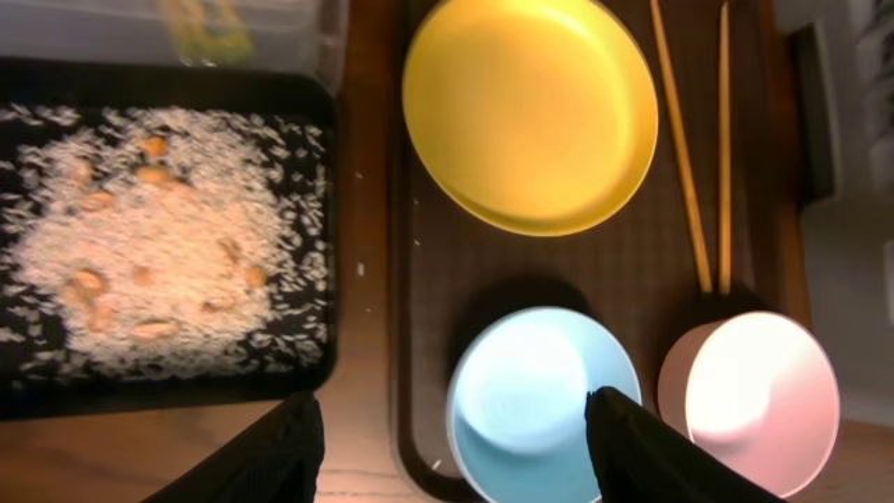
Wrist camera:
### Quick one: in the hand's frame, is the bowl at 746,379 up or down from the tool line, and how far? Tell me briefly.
It's 15.9 centimetres down.

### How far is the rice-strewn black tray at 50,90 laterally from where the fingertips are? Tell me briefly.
From here, 22.7 centimetres left.

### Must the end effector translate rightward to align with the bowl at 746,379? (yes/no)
Yes.

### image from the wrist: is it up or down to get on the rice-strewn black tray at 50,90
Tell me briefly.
The gripper should go up.

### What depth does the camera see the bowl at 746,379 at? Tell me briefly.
Roughly 33.4 centimetres from the viewpoint.

